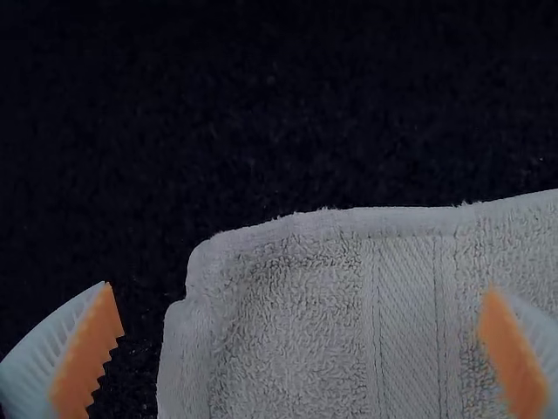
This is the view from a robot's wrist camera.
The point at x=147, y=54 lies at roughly 151 millimetres from the camera.
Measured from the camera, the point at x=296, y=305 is 129 millimetres away.
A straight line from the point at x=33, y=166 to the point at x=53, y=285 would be 45 millimetres long.
